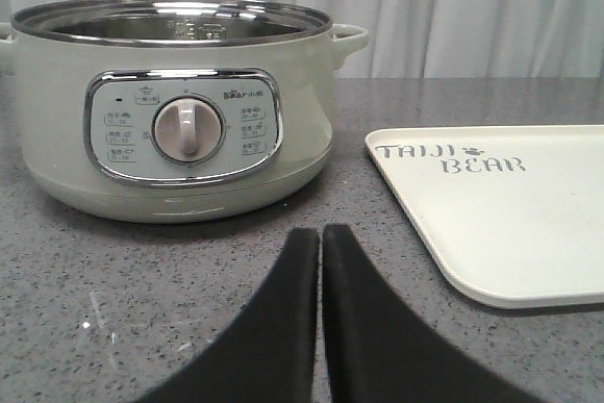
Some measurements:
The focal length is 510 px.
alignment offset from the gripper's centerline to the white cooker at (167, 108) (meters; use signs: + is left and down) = [0.085, 0.028]
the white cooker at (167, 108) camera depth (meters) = 0.305
